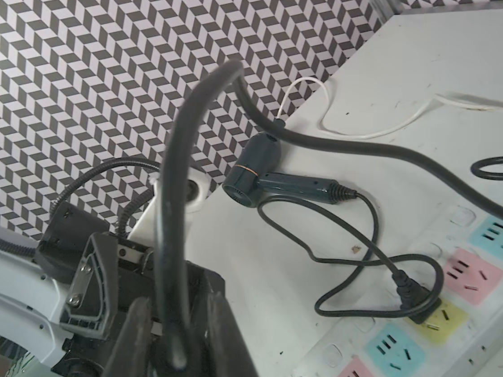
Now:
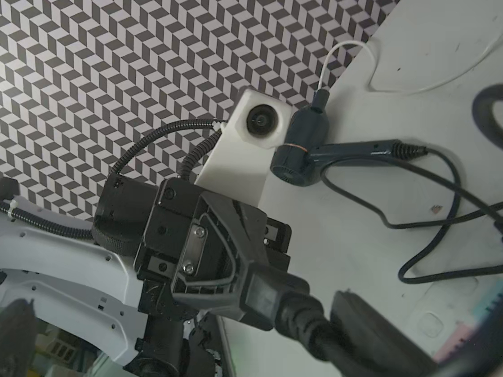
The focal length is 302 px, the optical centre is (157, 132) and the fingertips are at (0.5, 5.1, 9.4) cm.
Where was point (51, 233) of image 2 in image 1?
out of view
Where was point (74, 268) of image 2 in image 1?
[8, 281]
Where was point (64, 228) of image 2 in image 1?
[5, 243]
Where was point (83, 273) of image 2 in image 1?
[16, 287]
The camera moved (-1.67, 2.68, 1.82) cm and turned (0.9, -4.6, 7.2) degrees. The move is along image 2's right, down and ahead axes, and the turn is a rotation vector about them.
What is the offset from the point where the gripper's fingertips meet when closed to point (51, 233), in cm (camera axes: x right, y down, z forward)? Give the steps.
Match in image 1: out of view, so can't triangulate
Depth by eye ~ 30.6 cm
Right of the camera ~ -10.7 cm
Down from the camera ~ 9.6 cm
Offset = (right, down, depth) - fingertips = (-10.7, 9.6, 30.6) - (0.5, 5.1, 9.4) = (-11.2, 4.5, 21.2) cm
Between the fingers? no
